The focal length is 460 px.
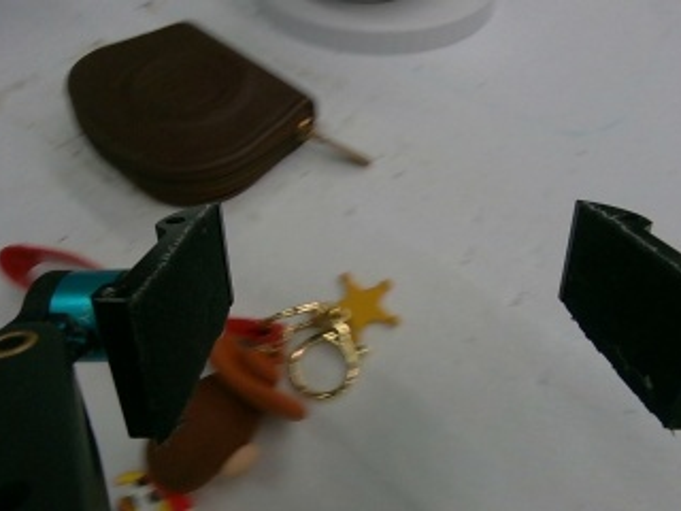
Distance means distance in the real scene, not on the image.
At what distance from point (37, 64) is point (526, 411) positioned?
0.313 meters

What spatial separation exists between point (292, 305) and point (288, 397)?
0.128 feet

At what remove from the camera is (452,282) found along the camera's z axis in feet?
0.601

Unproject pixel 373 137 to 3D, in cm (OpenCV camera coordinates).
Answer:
(1.7, -6.0, 23.3)

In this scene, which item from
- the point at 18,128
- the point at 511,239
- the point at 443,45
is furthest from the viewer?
the point at 443,45

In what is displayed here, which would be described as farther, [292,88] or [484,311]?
[292,88]

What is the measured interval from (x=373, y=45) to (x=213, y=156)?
135mm

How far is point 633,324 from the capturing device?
0.082 m

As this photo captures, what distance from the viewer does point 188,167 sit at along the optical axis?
0.191 meters

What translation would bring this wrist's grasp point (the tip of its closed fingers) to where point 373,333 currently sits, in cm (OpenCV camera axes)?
(-0.1, 2.2, 5.9)

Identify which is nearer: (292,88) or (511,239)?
(511,239)

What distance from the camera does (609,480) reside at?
0.460 feet

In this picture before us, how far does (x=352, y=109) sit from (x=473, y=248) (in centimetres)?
10.4

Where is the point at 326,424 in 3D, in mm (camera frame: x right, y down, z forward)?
(-4, 56, 153)

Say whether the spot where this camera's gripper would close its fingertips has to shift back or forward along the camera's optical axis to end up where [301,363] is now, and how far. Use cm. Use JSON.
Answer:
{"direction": "forward", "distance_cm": 5.3}

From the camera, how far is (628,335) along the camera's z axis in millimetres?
84

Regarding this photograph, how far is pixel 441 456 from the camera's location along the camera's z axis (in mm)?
146

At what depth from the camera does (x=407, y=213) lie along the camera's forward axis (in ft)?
0.670

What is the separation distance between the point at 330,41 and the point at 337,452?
9.06 inches

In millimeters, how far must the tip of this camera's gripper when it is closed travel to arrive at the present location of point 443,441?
68

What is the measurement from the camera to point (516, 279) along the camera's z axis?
0.183 meters

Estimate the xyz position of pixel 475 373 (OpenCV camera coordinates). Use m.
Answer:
(0.048, 0.042, 0.161)

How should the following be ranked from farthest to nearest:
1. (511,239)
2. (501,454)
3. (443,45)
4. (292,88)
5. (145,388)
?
(443,45) > (292,88) > (511,239) > (501,454) > (145,388)

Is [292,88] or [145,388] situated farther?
[292,88]

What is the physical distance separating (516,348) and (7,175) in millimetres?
239

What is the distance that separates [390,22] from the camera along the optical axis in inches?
10.73

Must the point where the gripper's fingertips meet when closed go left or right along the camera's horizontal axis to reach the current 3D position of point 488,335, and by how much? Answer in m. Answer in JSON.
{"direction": "right", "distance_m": 0.042}
